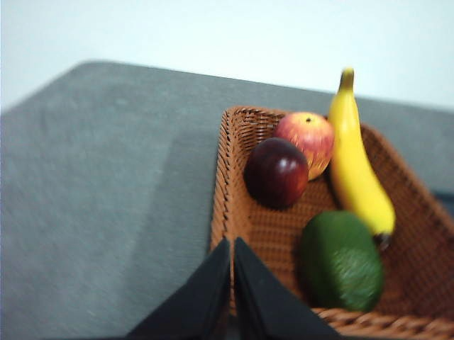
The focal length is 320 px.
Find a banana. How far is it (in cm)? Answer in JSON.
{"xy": [357, 163], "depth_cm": 33.9}
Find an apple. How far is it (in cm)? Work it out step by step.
Location: (306, 140)
Edge pixels: (291, 113), (328, 163)
Apparent size = √((328 − 291)² + (163 − 113)²) = 62 px
Real size ≈ 6.9 cm
Depth = focal length × real size / apparent size = 320 × 6.9 / 62 = 35.6 cm
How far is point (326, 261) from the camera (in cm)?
22.3
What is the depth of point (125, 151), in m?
0.397
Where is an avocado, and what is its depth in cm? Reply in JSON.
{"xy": [341, 261], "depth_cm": 21.8}
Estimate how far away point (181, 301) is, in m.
0.079
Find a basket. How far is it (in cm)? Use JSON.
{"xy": [223, 184], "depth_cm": 26.1}
